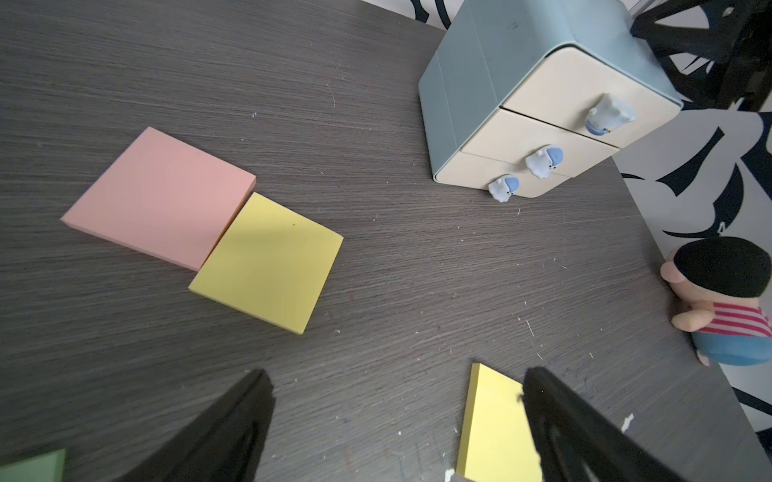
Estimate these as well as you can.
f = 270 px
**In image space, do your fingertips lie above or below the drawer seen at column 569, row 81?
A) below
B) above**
A)

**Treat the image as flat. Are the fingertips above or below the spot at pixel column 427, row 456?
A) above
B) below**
A)

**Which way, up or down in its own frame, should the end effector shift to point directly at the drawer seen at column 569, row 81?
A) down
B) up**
B)

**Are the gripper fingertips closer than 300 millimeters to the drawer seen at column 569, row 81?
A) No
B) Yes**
B)

